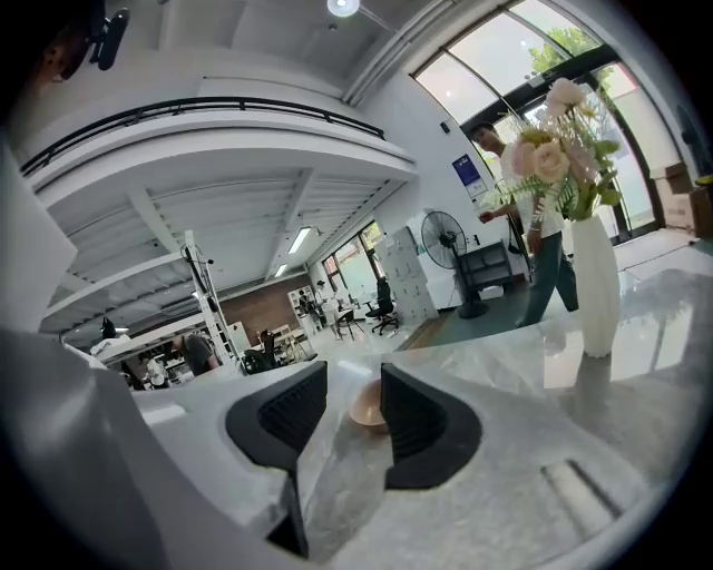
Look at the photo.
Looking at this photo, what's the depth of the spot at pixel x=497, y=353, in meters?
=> 0.27
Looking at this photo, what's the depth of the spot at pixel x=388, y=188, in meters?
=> 3.18
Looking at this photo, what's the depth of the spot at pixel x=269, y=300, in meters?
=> 4.80
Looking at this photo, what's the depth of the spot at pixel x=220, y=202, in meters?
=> 1.77
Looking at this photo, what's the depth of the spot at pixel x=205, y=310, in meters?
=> 0.82
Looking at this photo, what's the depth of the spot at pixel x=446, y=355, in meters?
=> 0.37
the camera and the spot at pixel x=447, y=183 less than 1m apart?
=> Nope
